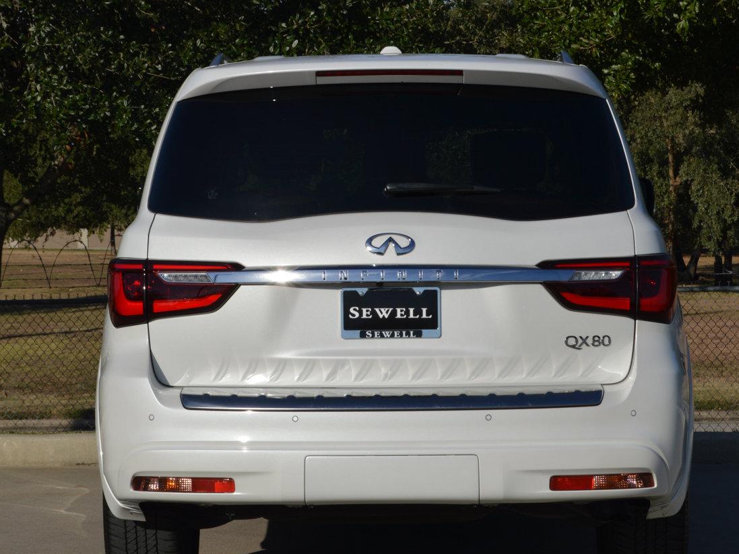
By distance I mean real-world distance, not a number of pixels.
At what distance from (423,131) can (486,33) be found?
8.24 m

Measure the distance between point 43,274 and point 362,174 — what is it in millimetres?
52157

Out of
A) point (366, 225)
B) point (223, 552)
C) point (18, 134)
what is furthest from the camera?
point (18, 134)

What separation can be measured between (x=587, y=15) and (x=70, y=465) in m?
5.30

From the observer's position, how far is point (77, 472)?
8.64 meters

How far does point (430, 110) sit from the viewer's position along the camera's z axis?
15.8 feet

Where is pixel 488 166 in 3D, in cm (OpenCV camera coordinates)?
(44, -41, 476)

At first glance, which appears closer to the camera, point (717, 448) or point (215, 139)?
point (215, 139)

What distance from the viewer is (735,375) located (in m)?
17.7

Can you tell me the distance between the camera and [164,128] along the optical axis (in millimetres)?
4965

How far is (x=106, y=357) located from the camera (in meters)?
4.73

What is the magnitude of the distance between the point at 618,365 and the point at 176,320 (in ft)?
5.23

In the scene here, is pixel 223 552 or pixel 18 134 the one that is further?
pixel 18 134

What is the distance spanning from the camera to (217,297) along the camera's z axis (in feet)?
14.9

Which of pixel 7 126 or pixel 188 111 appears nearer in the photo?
pixel 188 111

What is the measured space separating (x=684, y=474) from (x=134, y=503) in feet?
6.71

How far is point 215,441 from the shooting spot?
14.6ft

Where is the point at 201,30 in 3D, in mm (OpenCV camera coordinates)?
(-1372, -2008, 10394)

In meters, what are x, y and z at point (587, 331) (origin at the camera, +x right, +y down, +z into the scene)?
(0.78, 0.19, 4.55)

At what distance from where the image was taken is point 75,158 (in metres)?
12.1

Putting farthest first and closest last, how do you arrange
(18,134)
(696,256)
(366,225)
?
(696,256) > (18,134) > (366,225)

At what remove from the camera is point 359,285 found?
14.8 feet

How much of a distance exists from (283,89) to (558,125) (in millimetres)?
1054
